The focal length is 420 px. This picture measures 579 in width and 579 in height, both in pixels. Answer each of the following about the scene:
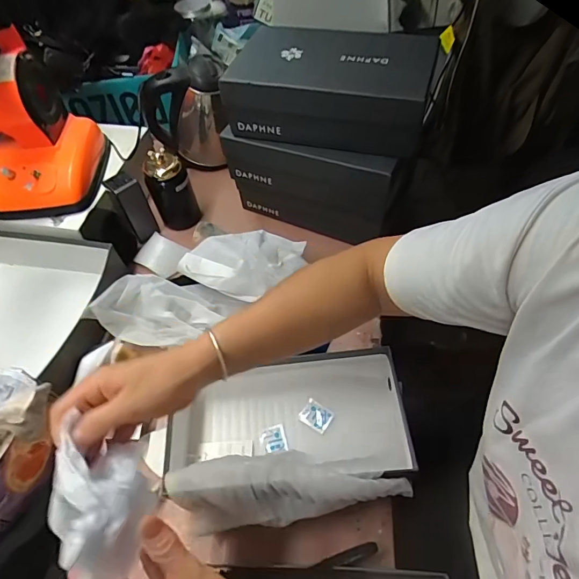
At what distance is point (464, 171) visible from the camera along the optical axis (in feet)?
3.107

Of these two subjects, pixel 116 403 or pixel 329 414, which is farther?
pixel 329 414

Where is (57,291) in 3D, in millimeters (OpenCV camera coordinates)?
(-446, 4, 815)

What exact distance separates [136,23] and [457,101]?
27.74 inches

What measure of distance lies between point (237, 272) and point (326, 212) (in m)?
0.199

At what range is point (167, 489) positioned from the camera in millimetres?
488

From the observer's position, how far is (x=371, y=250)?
437 millimetres

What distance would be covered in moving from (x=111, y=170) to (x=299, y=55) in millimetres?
411

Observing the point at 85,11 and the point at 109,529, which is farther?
the point at 85,11

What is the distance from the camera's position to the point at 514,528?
32.9 centimetres

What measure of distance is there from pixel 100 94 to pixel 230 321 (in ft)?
2.671

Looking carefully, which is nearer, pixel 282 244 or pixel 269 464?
pixel 269 464

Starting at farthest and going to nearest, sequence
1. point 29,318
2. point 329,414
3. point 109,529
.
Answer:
1. point 29,318
2. point 329,414
3. point 109,529

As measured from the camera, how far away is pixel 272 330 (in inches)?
16.13

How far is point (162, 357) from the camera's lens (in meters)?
0.359

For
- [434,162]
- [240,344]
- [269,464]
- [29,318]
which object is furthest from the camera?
[434,162]

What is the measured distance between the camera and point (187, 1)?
103.6 centimetres

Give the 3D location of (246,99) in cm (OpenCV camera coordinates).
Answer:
(-6.4, -28.6, 63.8)

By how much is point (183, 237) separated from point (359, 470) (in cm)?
53.3

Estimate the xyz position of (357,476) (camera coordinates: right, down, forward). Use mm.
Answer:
(77, 209, 475)

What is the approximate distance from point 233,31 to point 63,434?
1.140m

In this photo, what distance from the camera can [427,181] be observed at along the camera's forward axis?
3.136 ft

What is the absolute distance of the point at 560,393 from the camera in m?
0.275
